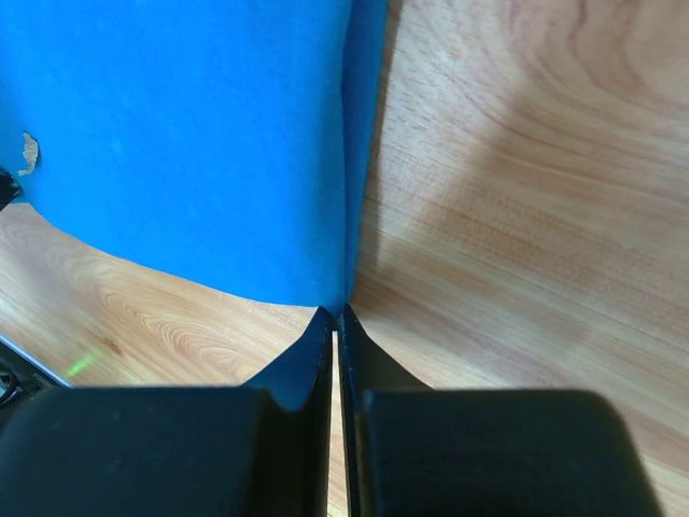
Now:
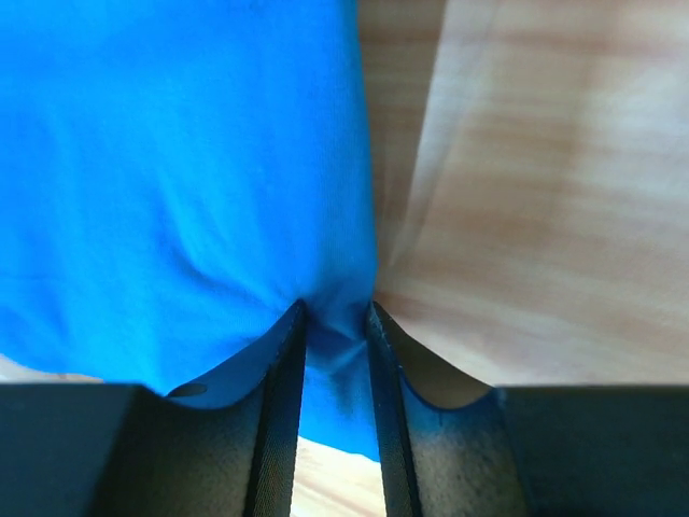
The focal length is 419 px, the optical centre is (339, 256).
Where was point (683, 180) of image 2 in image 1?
out of view
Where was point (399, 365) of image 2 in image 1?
on the gripper
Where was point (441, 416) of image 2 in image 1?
on the gripper
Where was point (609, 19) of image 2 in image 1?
out of view
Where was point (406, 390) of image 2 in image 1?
on the gripper
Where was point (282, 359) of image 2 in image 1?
on the gripper
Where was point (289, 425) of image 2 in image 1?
on the gripper
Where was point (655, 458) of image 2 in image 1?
on the gripper
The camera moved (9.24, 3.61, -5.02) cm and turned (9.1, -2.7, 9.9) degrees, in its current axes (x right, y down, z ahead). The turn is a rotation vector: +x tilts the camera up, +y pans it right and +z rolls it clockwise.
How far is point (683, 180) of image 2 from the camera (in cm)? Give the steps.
In image 1: out of view, so can't triangulate
Depth by eye ≈ 9.7 cm
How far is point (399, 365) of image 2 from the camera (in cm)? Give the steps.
In image 1: it moves with the camera, so can't triangulate
Depth by eye ≈ 8.8 cm
